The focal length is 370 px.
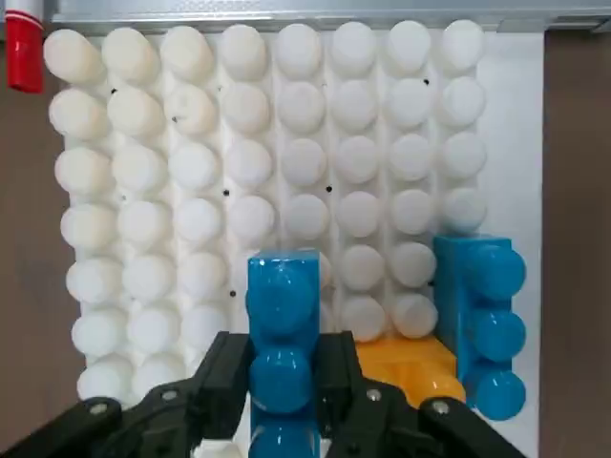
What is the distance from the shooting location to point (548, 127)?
0.242 metres

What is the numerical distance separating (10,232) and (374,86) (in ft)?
0.827

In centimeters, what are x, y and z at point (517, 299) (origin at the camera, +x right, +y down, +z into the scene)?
(14.1, 4.4, 24.6)

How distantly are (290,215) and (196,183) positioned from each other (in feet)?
0.185

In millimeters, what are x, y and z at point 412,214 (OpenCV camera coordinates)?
(61, -11, 216)

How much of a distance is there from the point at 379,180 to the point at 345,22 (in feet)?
0.308

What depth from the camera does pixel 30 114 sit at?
23.7 centimetres

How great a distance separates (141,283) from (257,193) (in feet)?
0.280

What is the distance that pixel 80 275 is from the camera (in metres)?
0.209

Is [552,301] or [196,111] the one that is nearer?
[196,111]

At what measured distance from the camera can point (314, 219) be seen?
21.3cm

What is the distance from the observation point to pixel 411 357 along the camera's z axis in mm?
205

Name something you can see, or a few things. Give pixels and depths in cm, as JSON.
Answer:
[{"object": "blue block", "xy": [283, 324], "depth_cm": 12.8}, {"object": "orange block", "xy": [407, 367], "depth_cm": 20.0}, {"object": "white baseplate", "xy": [315, 142], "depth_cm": 21.0}]

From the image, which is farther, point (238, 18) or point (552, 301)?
point (552, 301)

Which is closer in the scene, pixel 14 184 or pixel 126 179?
pixel 126 179

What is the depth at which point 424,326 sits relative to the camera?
22.0 cm

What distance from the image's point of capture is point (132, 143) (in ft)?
0.696

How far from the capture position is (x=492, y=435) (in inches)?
3.28
